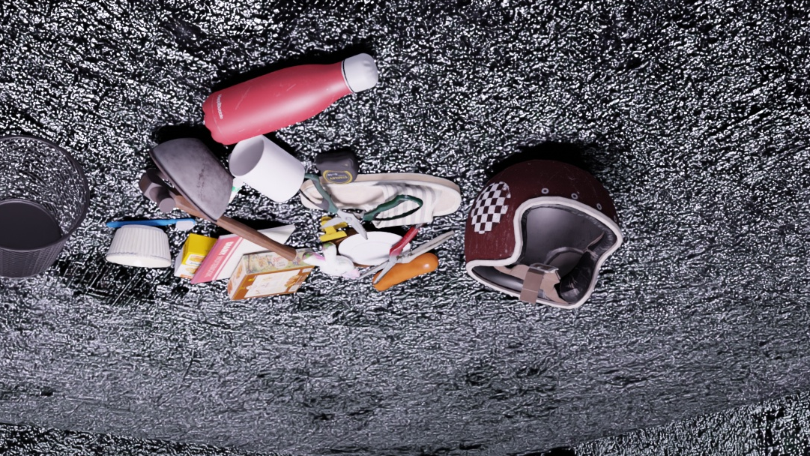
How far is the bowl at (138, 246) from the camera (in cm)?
126.4
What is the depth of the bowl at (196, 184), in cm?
102.8
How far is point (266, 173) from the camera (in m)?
1.02
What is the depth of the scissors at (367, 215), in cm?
111.4
